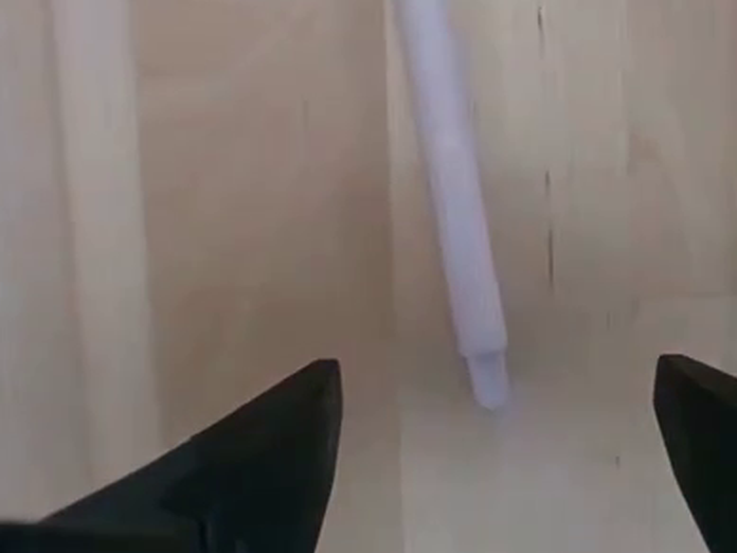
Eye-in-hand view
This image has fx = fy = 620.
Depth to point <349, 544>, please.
0.117 m
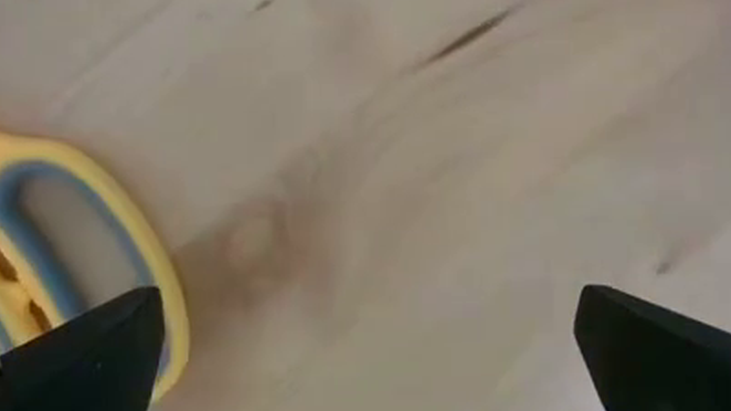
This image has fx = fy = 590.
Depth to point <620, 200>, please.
0.173 m
